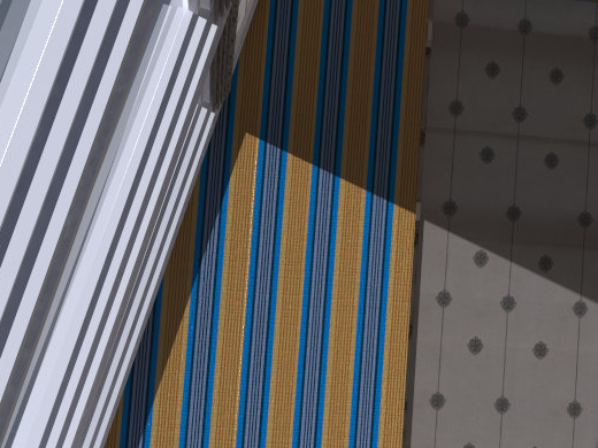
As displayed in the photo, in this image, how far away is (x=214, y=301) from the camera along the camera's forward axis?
15.1 ft

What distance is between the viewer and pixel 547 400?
4741 millimetres

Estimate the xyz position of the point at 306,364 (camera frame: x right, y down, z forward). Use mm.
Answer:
(34, 641, 4624)

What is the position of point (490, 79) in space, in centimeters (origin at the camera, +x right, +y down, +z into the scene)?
(91, -69, 484)

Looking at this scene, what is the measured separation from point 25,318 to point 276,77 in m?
3.26

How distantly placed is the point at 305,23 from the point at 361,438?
1929mm

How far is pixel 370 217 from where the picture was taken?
4707 mm

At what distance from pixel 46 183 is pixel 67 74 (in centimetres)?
17

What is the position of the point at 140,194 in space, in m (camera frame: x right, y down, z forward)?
(-0.48, -0.09, 3.10)

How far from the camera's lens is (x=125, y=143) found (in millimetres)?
7723

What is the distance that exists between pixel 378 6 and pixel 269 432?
204cm

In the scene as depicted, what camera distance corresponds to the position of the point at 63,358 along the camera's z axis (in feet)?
9.94

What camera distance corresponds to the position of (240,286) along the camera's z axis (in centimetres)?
463

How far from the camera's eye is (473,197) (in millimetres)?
4791

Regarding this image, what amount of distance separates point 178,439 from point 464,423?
4.30ft

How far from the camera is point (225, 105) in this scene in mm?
4691

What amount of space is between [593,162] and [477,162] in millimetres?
570

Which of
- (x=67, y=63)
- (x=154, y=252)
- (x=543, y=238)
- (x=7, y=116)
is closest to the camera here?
(x=67, y=63)

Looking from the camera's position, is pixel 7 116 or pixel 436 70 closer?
pixel 436 70

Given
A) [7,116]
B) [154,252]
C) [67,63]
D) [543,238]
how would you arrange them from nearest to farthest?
[67,63] < [154,252] < [543,238] < [7,116]

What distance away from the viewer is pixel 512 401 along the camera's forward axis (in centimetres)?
473

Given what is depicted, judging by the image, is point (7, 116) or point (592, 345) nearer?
point (592, 345)

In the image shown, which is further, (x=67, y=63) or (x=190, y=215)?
(x=190, y=215)
